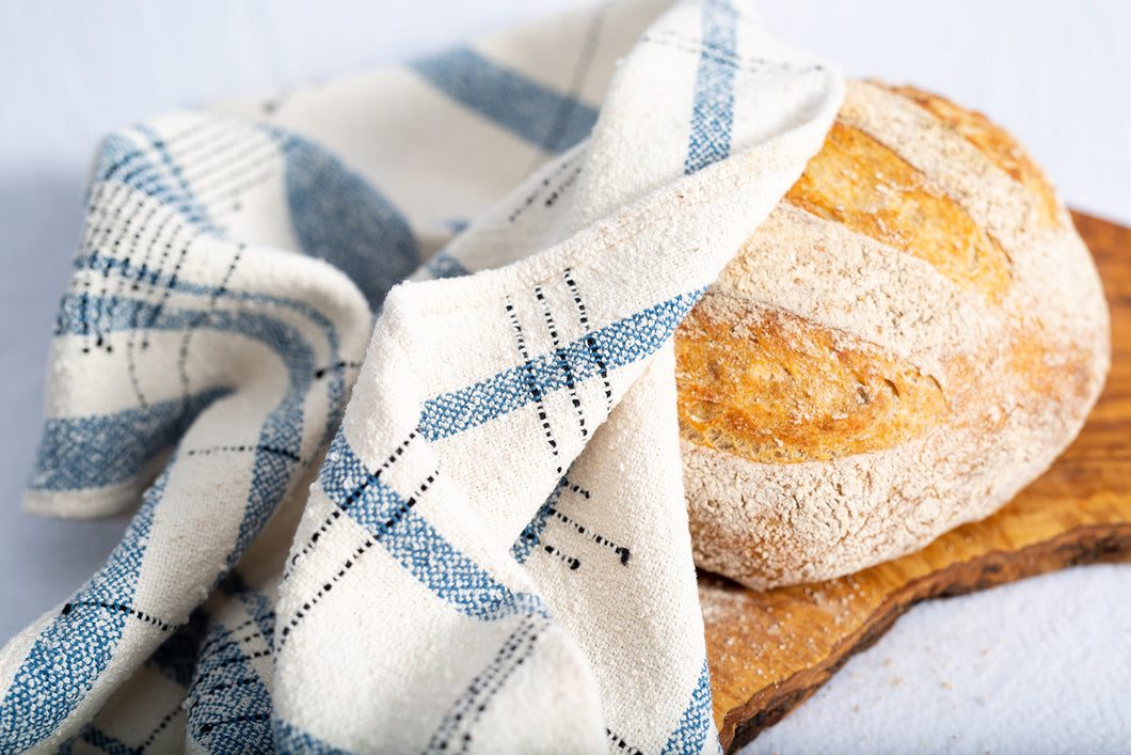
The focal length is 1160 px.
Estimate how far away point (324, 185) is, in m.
0.515
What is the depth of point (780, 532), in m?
0.398
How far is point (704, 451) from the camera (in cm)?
39.3
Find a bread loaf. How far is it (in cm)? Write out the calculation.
Pixel: (886, 347)
Edges: (736, 579), (1018, 147)
Size in the image = √((1018 − 736)² + (579 − 147)²) = 516 px
Real size ≈ 18.0 cm
Distance from the camera = focal length × real size / size in the image = 1160 × 18.0 / 516 = 40.5 cm
